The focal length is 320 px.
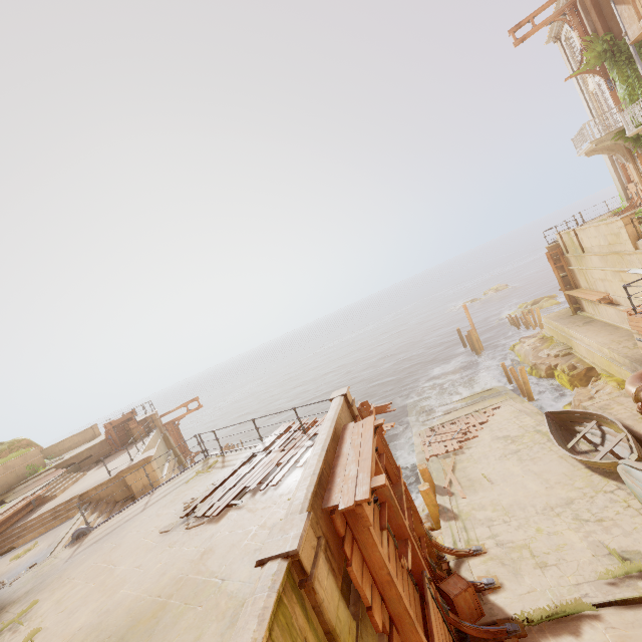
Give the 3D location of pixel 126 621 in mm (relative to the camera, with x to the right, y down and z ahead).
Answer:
(-3279, 5075, 5422)

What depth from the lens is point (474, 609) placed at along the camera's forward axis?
22.4 ft

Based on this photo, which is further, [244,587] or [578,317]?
[578,317]

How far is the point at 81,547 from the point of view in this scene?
31.4 feet

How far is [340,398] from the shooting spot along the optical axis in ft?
27.2

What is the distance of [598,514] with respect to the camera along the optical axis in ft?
27.7

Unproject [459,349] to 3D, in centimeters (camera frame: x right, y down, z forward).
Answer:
(1723, 355, 3981)

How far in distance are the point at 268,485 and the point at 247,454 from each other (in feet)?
9.81

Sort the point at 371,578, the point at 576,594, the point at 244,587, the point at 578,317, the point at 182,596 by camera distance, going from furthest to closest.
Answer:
1. the point at 578,317
2. the point at 576,594
3. the point at 182,596
4. the point at 244,587
5. the point at 371,578

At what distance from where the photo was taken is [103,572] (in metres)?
7.46

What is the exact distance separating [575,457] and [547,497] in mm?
1682

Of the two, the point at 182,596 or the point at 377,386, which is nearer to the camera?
the point at 182,596

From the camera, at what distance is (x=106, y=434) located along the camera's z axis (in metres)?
22.4

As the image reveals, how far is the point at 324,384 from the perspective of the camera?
179 ft

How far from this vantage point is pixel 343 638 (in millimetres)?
3570

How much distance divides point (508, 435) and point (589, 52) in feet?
69.1

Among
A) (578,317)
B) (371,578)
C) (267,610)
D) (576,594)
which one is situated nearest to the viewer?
(267,610)

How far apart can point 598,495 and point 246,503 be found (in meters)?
9.81

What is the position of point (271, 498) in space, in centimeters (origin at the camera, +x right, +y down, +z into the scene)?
(-114, 406, 737)

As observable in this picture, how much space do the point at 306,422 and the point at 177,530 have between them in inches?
191

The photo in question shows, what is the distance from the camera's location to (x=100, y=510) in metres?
13.7

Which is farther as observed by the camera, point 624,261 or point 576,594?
point 624,261

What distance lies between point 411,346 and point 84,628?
2024 inches
